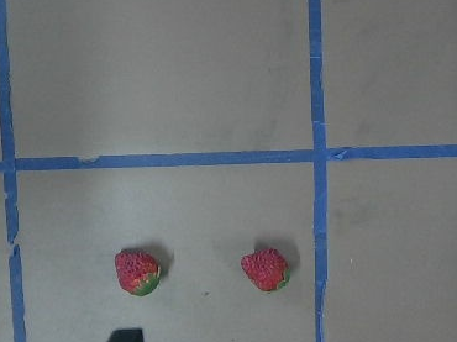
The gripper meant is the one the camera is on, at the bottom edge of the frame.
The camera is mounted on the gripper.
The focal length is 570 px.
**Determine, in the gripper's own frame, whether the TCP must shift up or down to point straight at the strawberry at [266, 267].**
down

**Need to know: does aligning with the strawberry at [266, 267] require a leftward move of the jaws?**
yep

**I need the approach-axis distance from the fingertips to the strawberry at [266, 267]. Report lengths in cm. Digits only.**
26.2

